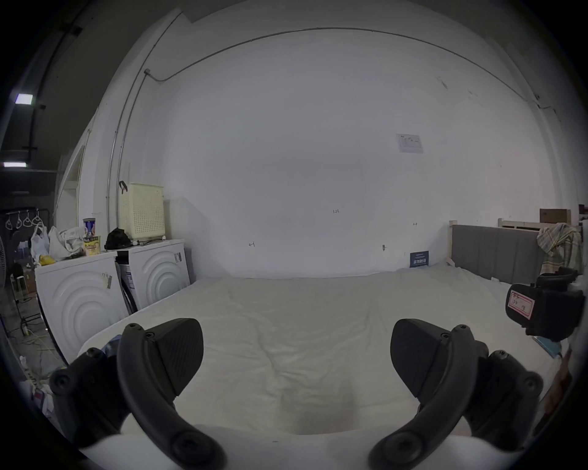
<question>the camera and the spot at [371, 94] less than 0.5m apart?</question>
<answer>no</answer>
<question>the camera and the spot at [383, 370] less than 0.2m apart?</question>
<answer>no</answer>
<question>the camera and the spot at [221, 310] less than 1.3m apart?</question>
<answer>yes</answer>
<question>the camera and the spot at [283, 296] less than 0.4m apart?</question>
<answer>no</answer>
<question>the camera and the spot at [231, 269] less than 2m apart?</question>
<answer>yes</answer>
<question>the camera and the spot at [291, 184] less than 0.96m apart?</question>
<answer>no</answer>
